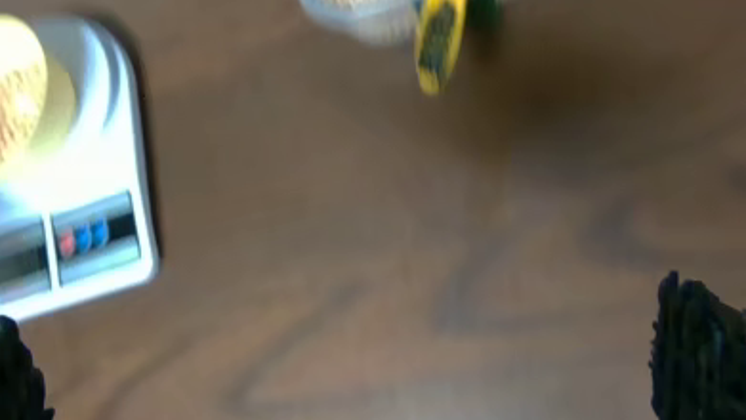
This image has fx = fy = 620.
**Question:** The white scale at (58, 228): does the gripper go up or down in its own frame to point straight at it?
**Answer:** down

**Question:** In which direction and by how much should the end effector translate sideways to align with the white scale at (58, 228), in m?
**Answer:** left 0.187

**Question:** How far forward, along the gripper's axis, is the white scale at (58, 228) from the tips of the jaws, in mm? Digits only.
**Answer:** 294

